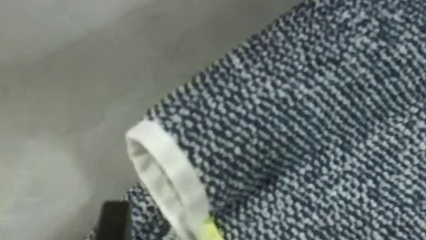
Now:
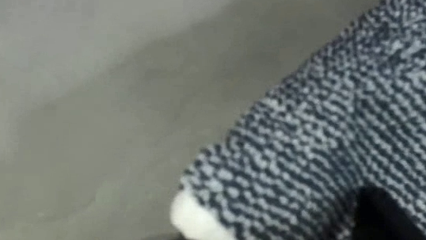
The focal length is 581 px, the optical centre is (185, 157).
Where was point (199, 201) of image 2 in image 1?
[164, 127]
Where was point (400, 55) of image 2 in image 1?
[347, 23]
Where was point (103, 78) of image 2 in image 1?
[114, 20]
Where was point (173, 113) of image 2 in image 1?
[172, 51]
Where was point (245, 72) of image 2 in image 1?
[234, 18]
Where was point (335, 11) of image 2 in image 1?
out of view
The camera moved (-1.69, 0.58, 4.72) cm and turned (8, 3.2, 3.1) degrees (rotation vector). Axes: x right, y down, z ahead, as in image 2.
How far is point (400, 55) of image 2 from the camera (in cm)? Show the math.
Same point in image 1: (347, 23)
Lens distortion: small
Without the rotation = (347, 23) rotated by (-8, -3.2, -3.1) degrees = (304, 100)
Disparity in x = 304 - 400 = -96 px
Pixels from centre = 304 - 185 = 119 px
Depth = (focal length * move right - pixels from centre * move ahead) / disparity = (581 * (-1.69) - 119 * 4.72) / (-96) = (-981.89 - 561.68) / (-96) = -1543.57 / (-96) = 16.1 cm
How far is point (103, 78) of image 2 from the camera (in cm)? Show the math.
Same point in image 1: (114, 20)
Lens distortion: small
Without the rotation = (114, 20) rotated by (-8, -3.2, -3.1) degrees = (78, 107)
Disparity in y = 107 - 78 = 29 px
Pixels from centre = 107 - 157 = -50 px
Depth = (focal length * move down - pixels from centre * move ahead) / disparity = (581 * 0.58 - (-50) * 4.72) / 29 = (336.98 - (-236)) / 29 = 572.98 / 29 = 19.8 cm
